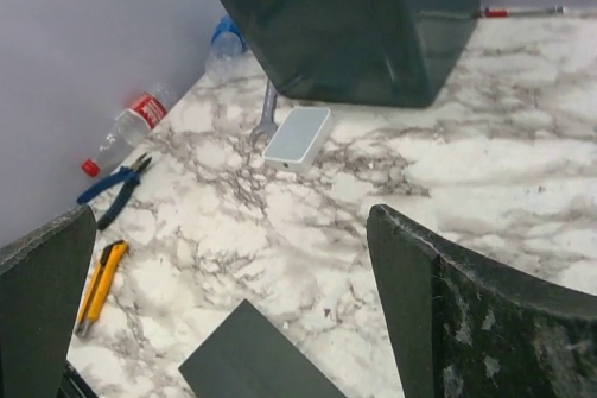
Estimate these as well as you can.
Question: the bottle @ (133, 124), width
Report lengths in m.
Answer: 0.061 meters

Question: wondering how long the bottle @ (133, 124) is
Report lengths in m.
Answer: 0.225 meters

Question: the depth at the wrench @ (265, 128)? Report lengths in m.
Answer: 0.724 meters

